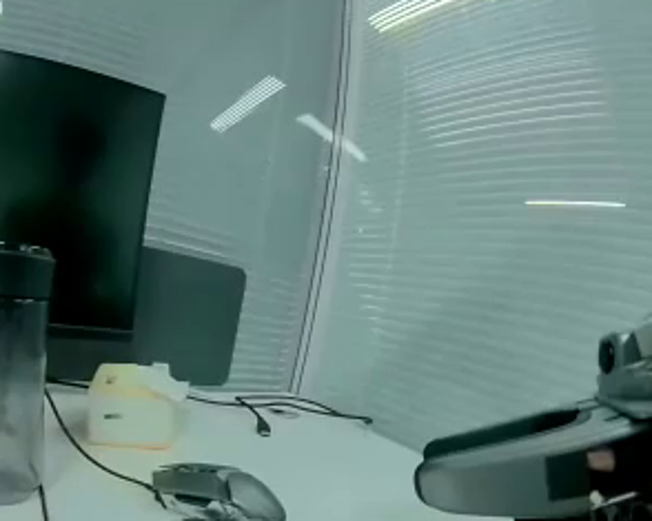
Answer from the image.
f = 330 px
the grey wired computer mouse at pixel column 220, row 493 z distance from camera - 20.4 cm
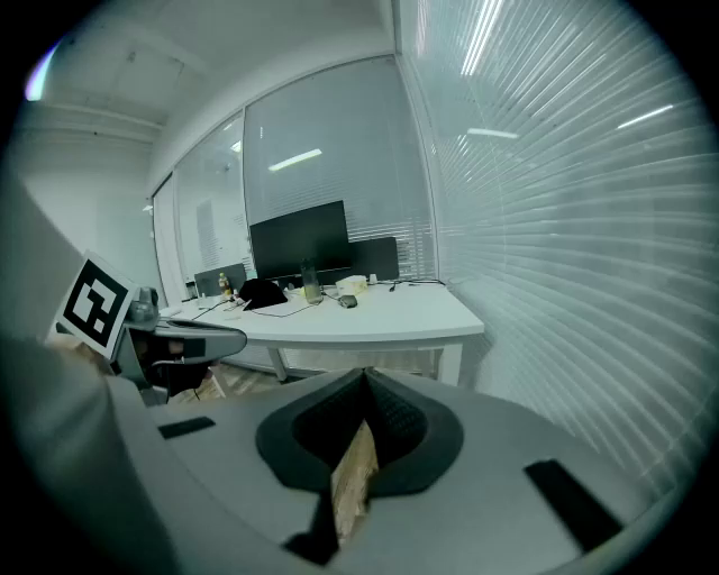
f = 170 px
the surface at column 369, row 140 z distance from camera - 84.1 cm
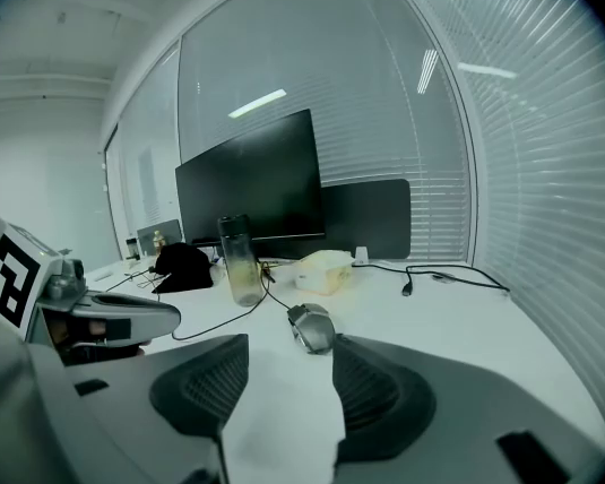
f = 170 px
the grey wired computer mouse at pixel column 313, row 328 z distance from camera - 22.4 cm
